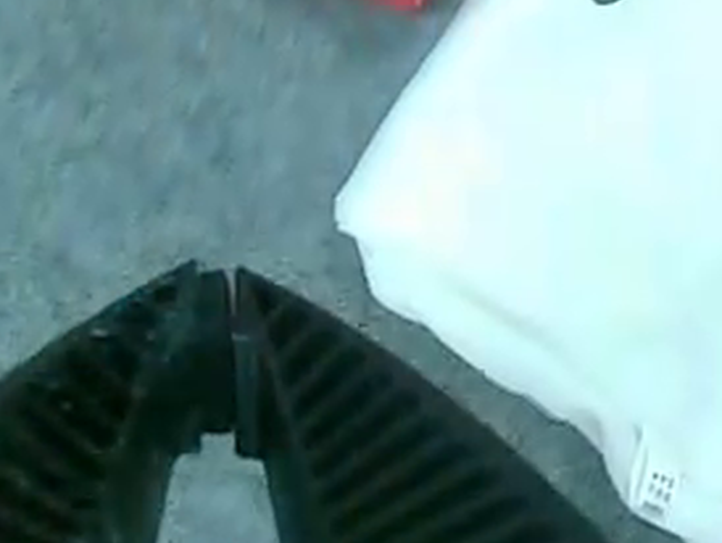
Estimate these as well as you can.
Depth of the point at (x=225, y=212) from the viewer?
(A) 0.527 metres
(B) 0.272 metres
(C) 0.141 metres
(D) 1.020 metres
(B) 0.272 metres
Let me know the depth of the point at (x=312, y=512).
(A) 0.057 metres
(B) 0.334 metres
(C) 0.185 metres
(D) 0.102 metres
(D) 0.102 metres
How far is the point at (x=148, y=75) away from the point at (x=96, y=196)?
(A) 0.042 metres
(B) 0.029 metres
(C) 0.061 metres
(B) 0.029 metres
Could you estimate how far the point at (x=96, y=196) is from the camera?
(A) 0.707 metres
(B) 0.263 metres
(C) 0.161 metres
(D) 0.431 metres
(B) 0.263 metres
